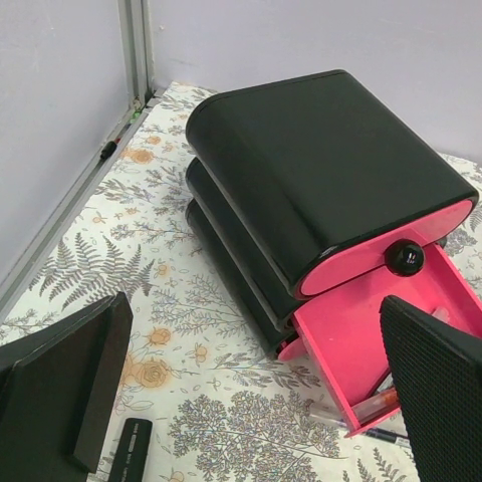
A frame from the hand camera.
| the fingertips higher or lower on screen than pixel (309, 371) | higher |
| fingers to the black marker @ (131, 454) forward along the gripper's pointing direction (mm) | 15 |
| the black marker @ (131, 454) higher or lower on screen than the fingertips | lower |
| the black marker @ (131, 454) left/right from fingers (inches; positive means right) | -4.1 |
